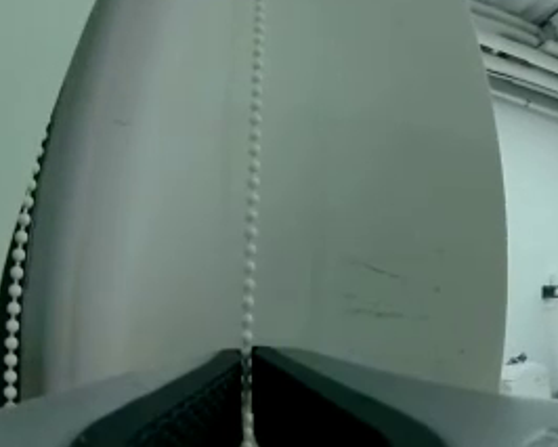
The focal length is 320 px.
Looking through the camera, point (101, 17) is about 12.7 cm away.
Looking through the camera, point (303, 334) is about 12.6 cm away.
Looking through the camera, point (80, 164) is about 11.9 cm away.
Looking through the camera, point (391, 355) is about 13.2 cm away.
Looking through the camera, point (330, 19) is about 14.7 cm away.
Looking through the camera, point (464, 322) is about 14.1 cm away.
